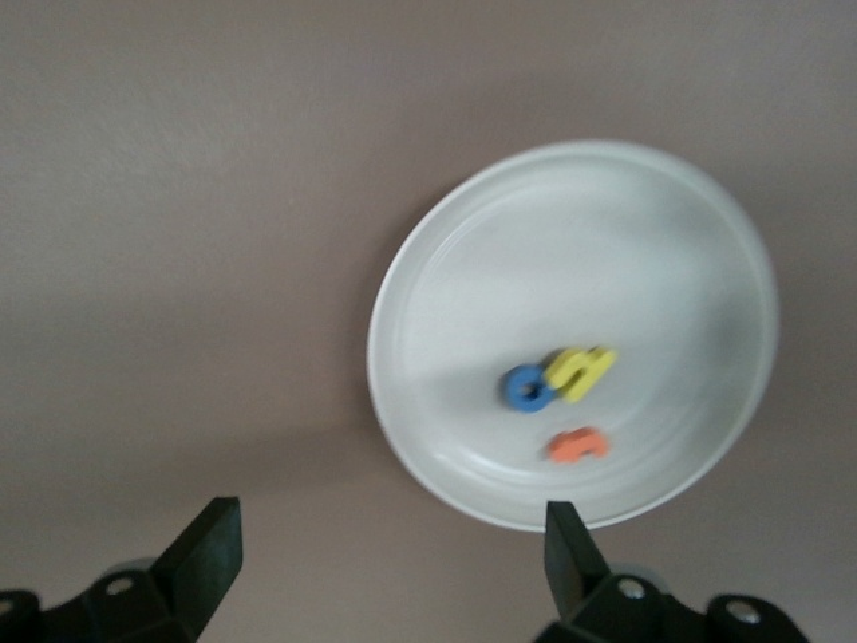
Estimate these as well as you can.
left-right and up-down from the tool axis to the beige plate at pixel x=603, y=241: right: 0.10 meters, up: 0.09 meters
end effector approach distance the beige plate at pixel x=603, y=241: 0.10 meters
